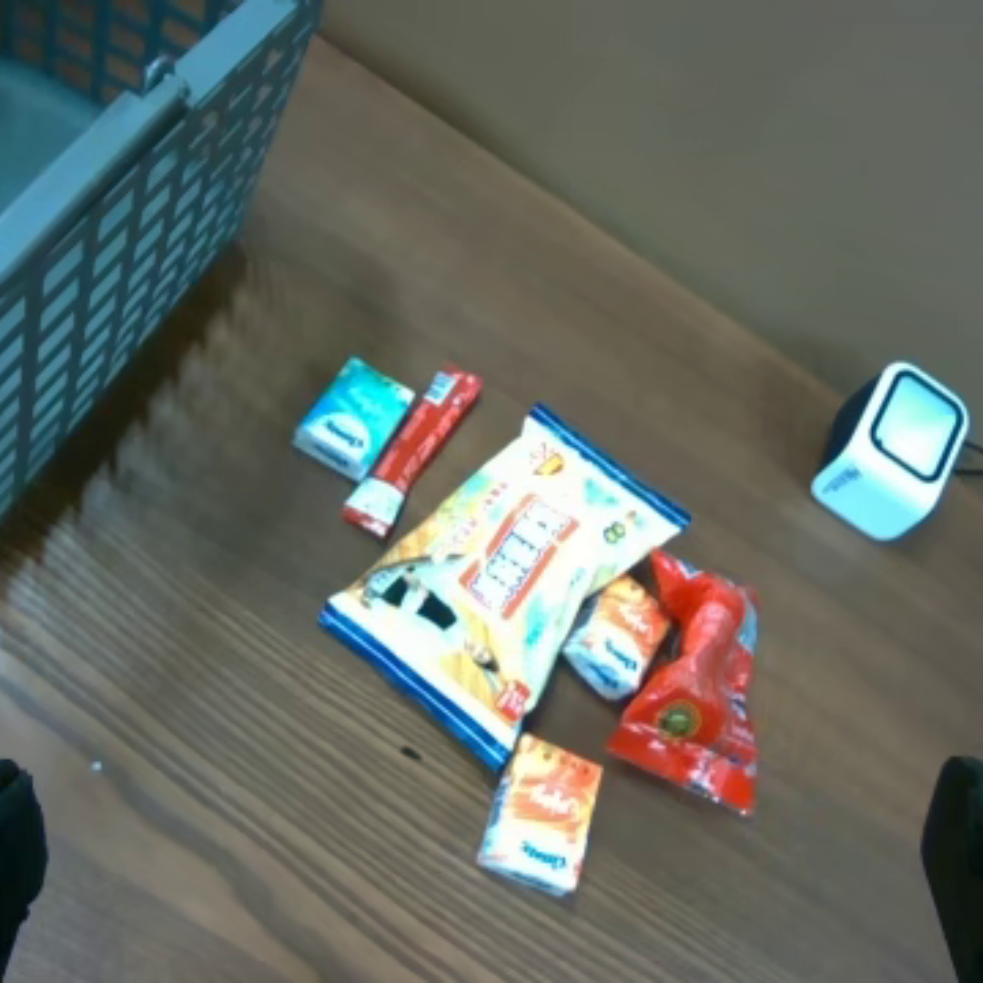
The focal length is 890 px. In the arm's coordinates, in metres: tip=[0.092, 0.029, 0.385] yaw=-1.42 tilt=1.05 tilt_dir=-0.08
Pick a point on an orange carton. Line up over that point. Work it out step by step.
Orange carton: pixel (547, 795)
Going straight down, the gripper lands at: (166, 974)
Gap right in the image ≈ 0.188 m
Gap up in the image ≈ 0.093 m
Image right, in the arm's axes = (cos(yaw), sin(yaw)) = (cos(-1.42), sin(-1.42)) = (0.150, -0.989)
Image up, in the arm's axes = (-sin(yaw), cos(yaw)) = (0.989, 0.150)
Move = gap right × image right + gap up × image up = 0.188 × (0.150, -0.989) + 0.093 × (0.989, 0.150) = (0.120, -0.172) m
Goal = tip + move = (0.092, 0.029) + (0.120, -0.172) = (0.212, -0.143) m
Length of the move = √(0.120² + (-0.172)²) = 0.210 m
Lined up already (within 0.02 m)? 0.210 ≥ 0.02, so no
